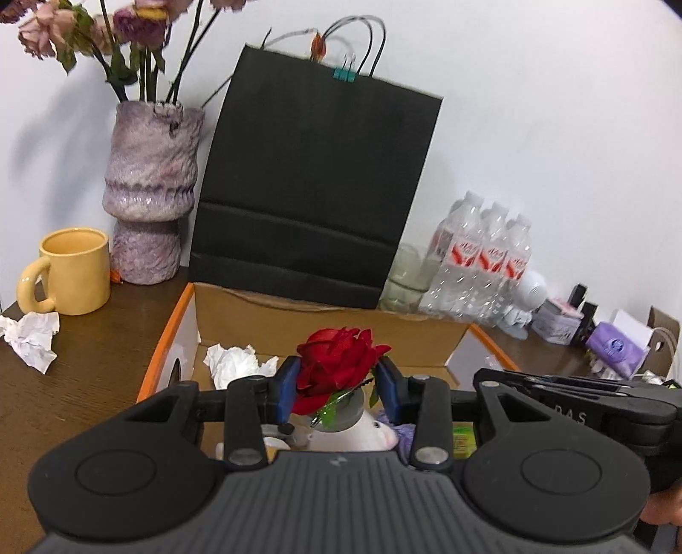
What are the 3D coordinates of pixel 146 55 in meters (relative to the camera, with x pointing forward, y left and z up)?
(0.230, 0.211, 0.252)

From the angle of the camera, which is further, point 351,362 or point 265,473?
point 351,362

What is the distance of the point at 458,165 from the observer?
0.482 metres

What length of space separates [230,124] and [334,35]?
229 millimetres

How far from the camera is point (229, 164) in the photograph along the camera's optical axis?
331 millimetres

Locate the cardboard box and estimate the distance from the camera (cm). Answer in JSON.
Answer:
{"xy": [323, 315], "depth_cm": 32.2}

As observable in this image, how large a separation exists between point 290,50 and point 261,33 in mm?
72

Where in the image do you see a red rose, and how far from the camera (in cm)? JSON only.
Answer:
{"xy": [336, 362], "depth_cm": 13.7}

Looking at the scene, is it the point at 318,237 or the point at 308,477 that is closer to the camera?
the point at 308,477

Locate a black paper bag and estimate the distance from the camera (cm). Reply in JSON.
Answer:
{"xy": [315, 187], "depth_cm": 36.1}

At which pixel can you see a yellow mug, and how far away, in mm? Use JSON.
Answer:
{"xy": [72, 268], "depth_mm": 249}

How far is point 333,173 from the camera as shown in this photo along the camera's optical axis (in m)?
0.357

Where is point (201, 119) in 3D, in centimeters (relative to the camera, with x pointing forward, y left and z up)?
(33.3, 17.3, 20.7)

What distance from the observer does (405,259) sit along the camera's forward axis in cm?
50.7

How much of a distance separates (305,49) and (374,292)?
0.348m

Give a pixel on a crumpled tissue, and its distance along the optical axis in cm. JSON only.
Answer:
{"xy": [234, 362], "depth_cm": 25.3}

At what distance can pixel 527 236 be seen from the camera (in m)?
0.517

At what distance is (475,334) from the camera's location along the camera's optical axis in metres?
0.358

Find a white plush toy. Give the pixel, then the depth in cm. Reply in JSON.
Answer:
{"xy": [366, 434], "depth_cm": 20.3}

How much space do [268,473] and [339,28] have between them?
1.712 feet

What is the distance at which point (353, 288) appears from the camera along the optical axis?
0.415 m

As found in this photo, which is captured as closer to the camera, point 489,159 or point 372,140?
point 372,140

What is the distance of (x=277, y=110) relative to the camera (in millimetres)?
320
